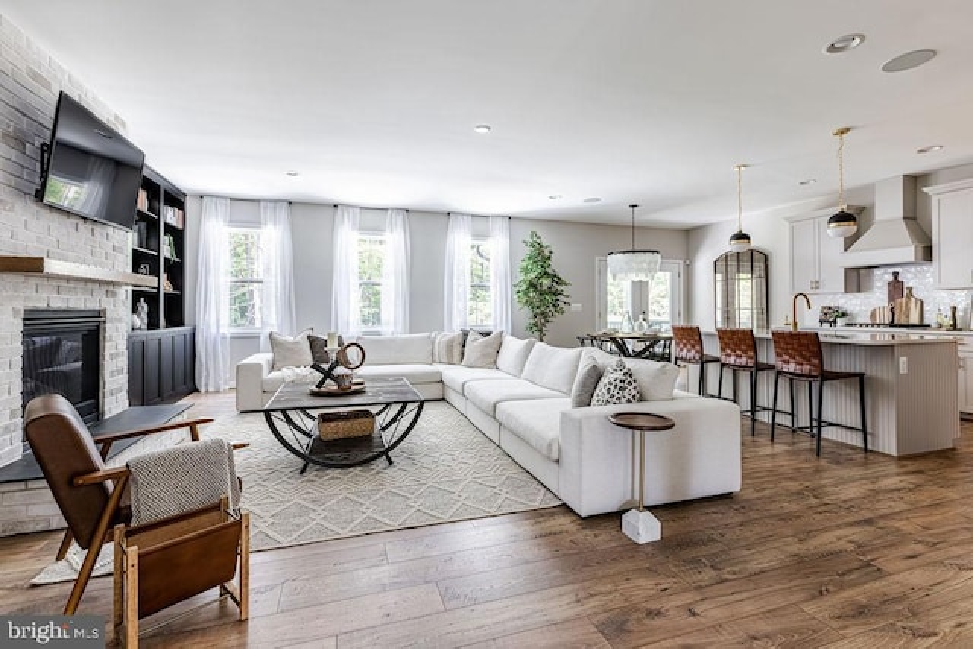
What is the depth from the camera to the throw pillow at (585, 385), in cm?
299.8
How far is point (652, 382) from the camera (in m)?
2.96
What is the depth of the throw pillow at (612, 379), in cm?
287.3
